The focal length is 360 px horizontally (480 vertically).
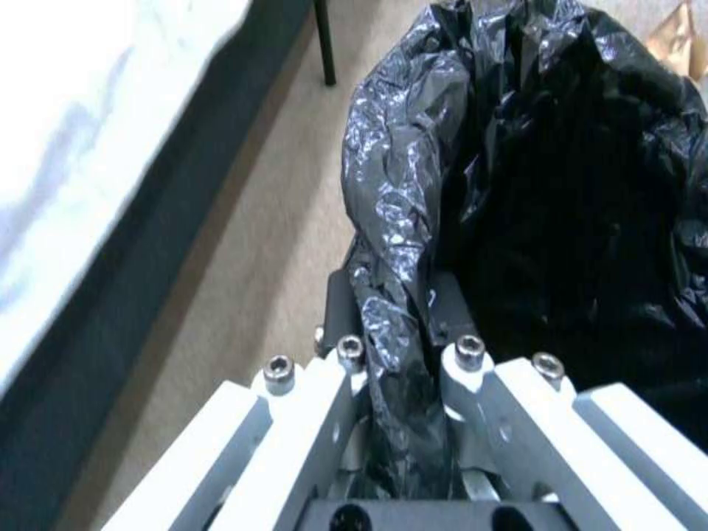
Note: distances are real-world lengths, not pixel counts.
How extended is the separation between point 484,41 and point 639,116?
7.5 cm

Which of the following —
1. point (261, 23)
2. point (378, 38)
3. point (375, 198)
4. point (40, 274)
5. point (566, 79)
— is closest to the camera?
point (375, 198)

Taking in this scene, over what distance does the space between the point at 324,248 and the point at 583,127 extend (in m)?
0.486

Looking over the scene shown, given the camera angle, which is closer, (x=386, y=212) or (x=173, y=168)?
(x=386, y=212)

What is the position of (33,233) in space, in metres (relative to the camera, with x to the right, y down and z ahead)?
(-0.179, -0.014, 0.202)

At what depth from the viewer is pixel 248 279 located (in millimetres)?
610

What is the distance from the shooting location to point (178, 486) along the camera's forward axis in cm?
6.5

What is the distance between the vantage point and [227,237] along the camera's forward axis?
2.140 ft

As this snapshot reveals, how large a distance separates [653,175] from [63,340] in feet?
1.189

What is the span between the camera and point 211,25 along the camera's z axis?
1.029 ft

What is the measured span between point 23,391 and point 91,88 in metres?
0.156

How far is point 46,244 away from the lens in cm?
21.0

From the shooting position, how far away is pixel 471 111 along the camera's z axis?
136 mm

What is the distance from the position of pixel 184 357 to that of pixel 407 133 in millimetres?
546

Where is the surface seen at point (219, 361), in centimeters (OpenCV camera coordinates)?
(-20.3, 11.1, 55.2)

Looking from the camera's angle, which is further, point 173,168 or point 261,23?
point 261,23

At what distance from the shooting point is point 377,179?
0.112 meters

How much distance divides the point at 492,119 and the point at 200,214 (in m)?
0.343

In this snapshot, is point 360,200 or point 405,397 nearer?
point 405,397

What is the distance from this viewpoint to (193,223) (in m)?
0.394

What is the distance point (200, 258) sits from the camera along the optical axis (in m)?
0.644

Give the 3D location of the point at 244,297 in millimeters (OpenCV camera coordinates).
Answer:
(-177, 40, 597)

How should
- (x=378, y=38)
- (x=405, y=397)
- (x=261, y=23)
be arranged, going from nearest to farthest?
(x=405, y=397), (x=261, y=23), (x=378, y=38)
